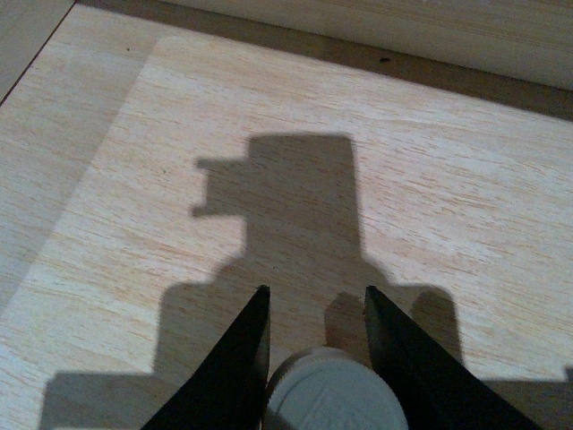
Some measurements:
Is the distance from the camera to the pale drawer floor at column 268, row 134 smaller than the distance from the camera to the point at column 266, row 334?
No.
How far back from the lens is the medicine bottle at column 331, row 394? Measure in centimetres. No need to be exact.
Around 7 cm.
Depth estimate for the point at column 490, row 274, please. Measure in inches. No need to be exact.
Around 5 in.
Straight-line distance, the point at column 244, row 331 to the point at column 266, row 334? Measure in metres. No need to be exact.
Around 0.01 m.
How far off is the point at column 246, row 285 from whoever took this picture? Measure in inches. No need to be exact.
Around 5 in.
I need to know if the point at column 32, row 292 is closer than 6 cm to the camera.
No.
